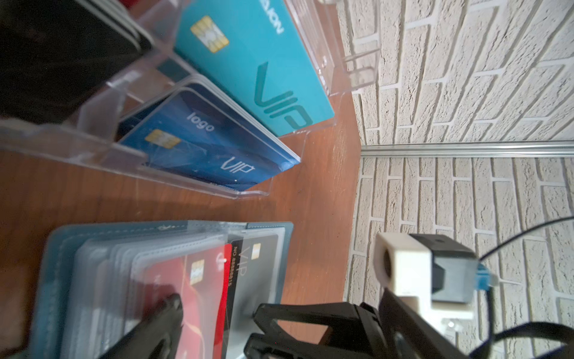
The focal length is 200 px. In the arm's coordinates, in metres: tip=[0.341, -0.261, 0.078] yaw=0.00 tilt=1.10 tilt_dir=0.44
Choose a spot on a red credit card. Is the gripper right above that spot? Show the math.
Red credit card: pixel (192, 275)
Where the gripper would land: (211, 279)
Gap right in the picture ~ -0.012 m
Gap up in the picture ~ 0.007 m
Picture right, in the arm's axes = (cos(yaw), sin(yaw)) = (cos(0.00), sin(0.00)) = (1.000, 0.000)
Picture up, in the arm's axes = (-sin(yaw), cos(yaw)) = (0.000, 1.000)
Move = gap right * picture right + gap up * picture up = -0.012 * (1.000, 0.000) + 0.007 * (0.000, 1.000) = (-0.012, 0.007) m
Target = tip + move = (0.341, -0.261) + (-0.012, 0.007) = (0.329, -0.254) m
Distance to move = sqrt((-0.012)**2 + 0.007**2) = 0.014 m
Lined up (within 0.02 m)? 0.014 < 0.02, so yes
